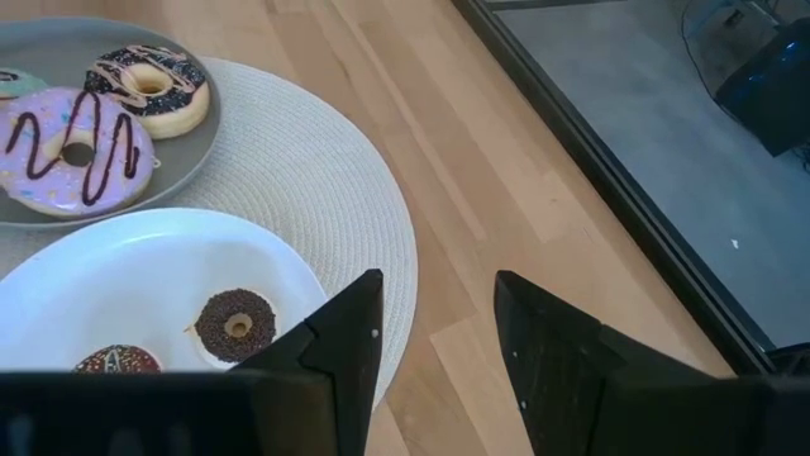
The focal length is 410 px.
What's the distance between the gripper's fingertips and the grey plate at pixel (190, 146)? In cm, please. Round it. Tell me briefly. Answer: About 28 centimetres.
What lateral correction lines the TCP up with the white plate at pixel (114, 272)? In cm, please. Round it. Tell me briefly. Answer: Approximately 19 centimetres left.
depth of the white plate at pixel (114, 272)
In cm, please. Round it. Tell me briefly. Answer: Approximately 26 centimetres.
